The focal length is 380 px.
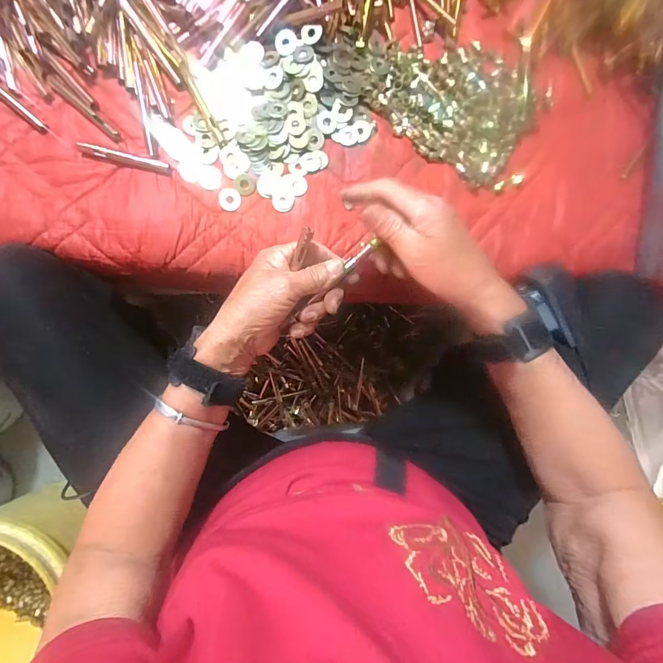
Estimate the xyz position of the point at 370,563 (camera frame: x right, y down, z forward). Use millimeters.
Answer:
(24, 153, 252)

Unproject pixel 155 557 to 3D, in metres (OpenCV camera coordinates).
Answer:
(-0.139, 0.178, 0.291)

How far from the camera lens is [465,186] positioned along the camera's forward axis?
0.432m

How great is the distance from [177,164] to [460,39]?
362 mm

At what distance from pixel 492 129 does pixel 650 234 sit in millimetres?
209

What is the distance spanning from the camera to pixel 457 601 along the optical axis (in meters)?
0.224

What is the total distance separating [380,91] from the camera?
0.425m

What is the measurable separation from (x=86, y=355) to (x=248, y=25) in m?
0.386

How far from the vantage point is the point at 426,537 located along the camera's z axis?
0.271 m

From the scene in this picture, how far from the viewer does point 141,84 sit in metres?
0.382

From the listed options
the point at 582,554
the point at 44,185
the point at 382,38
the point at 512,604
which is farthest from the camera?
the point at 382,38

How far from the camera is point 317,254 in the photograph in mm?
336

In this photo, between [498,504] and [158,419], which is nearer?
[158,419]

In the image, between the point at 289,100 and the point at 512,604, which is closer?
the point at 512,604

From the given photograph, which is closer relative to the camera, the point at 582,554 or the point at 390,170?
the point at 582,554

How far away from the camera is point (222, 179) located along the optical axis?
396mm

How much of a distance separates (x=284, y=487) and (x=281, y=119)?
37.0 centimetres

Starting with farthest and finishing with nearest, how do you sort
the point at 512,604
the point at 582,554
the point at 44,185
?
the point at 44,185, the point at 582,554, the point at 512,604

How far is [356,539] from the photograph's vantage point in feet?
0.894

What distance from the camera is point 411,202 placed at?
309 mm

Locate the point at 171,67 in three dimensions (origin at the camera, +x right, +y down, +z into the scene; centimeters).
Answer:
(-16.8, -27.4, 39.2)

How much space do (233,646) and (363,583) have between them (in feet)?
0.267

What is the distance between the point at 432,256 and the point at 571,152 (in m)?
0.293
